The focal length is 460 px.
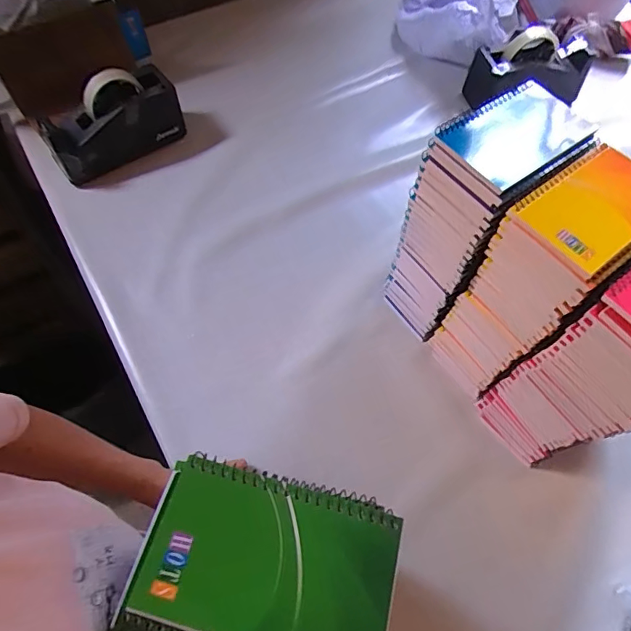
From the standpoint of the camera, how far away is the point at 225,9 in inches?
35.73

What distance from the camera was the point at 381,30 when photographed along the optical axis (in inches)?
34.45

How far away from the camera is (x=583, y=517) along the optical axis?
0.531 meters

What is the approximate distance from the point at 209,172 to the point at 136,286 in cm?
21.8

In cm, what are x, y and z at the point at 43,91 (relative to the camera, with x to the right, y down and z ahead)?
(-45.5, -37.6, 77.6)

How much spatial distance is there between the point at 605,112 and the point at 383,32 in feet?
1.409

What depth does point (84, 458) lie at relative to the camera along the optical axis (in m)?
0.438

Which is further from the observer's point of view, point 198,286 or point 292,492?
point 198,286

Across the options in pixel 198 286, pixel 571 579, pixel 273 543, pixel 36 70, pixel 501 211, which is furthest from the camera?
pixel 36 70

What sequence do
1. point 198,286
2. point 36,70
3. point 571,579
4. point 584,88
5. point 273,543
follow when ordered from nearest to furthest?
point 273,543
point 571,579
point 198,286
point 36,70
point 584,88

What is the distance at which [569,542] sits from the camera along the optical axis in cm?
52.0

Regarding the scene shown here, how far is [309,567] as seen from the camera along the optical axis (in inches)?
9.93

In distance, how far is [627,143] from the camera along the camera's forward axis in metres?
0.818

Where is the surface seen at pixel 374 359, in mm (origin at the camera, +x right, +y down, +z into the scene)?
(76, 56, 594)

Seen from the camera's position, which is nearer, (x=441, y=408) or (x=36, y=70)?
(x=441, y=408)

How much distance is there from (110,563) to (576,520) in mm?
498

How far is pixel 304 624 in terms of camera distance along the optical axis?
0.238m

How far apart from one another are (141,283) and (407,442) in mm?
426

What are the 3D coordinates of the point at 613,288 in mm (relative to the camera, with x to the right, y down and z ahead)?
(222, -20, 345)

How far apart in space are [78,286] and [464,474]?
3.247ft

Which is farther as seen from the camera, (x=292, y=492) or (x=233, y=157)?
(x=233, y=157)

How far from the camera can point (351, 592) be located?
0.246m

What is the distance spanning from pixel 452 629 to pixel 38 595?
0.418m
